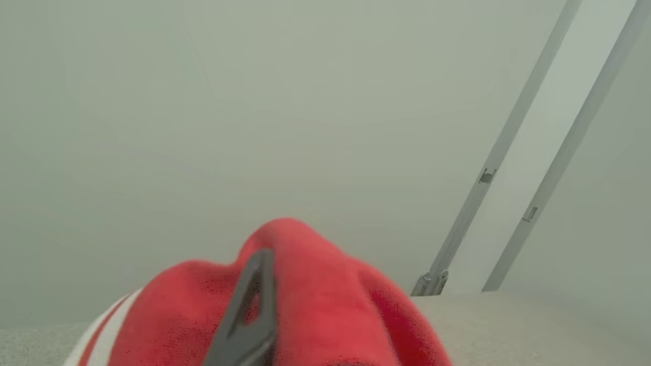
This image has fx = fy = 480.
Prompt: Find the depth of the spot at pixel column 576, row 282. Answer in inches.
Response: Approximately 39.5 in.

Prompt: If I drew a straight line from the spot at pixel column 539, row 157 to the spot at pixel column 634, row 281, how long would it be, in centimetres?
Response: Approximately 33.0 cm.

